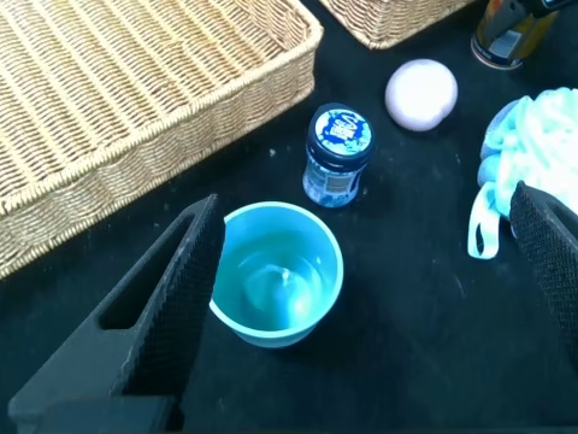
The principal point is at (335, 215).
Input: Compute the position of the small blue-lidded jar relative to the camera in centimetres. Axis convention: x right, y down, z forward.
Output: (0.2, -4.3, 27.2)
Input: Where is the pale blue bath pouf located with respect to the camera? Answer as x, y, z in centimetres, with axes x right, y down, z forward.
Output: (17.7, -3.9, 28.8)
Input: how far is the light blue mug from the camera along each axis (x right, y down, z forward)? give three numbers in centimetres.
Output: (-4.6, 4.3, 30.1)
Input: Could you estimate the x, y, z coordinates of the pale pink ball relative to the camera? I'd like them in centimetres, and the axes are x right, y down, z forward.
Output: (7.9, -11.2, 35.5)
